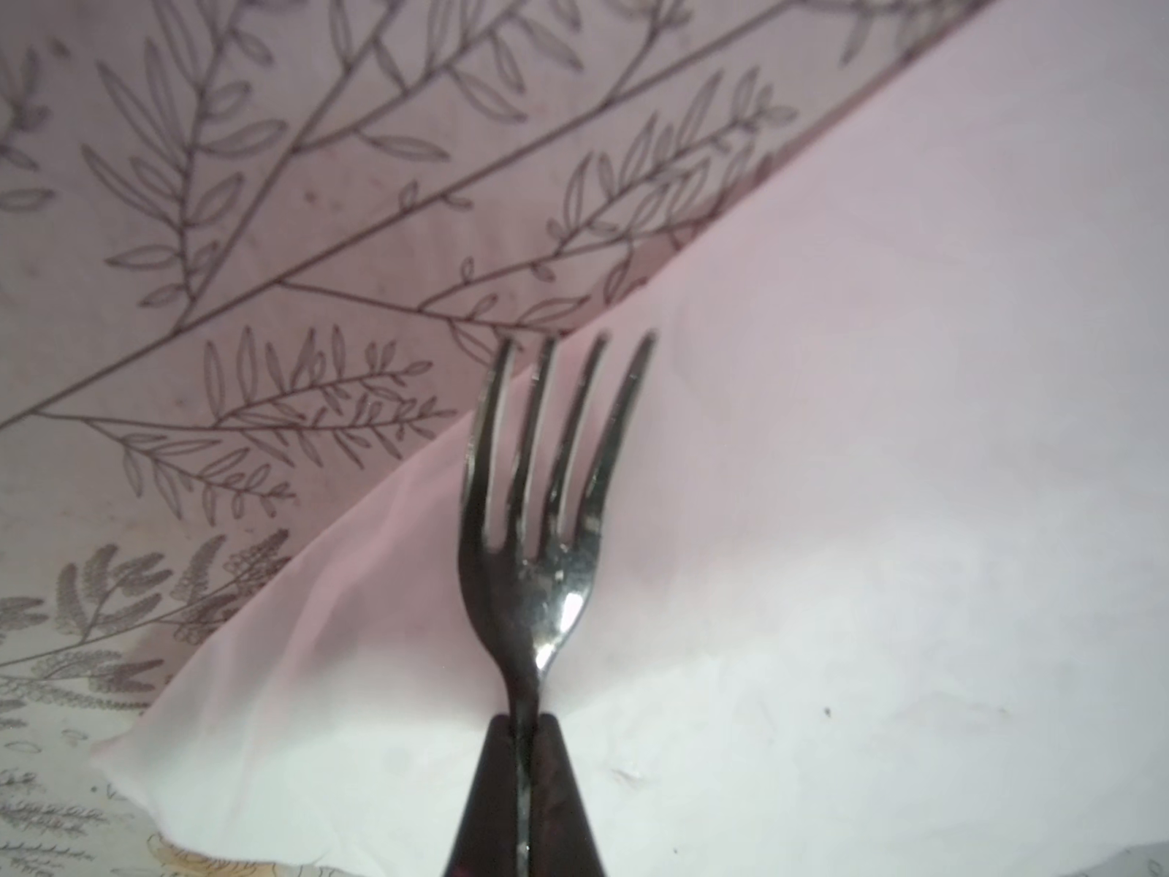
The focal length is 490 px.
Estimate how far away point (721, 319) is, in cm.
6.5
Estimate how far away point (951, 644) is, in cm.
9.2
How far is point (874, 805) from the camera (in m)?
0.115
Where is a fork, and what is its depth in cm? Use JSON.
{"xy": [527, 586], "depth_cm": 7.9}
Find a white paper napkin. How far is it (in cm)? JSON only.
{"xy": [903, 659], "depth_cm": 9.3}
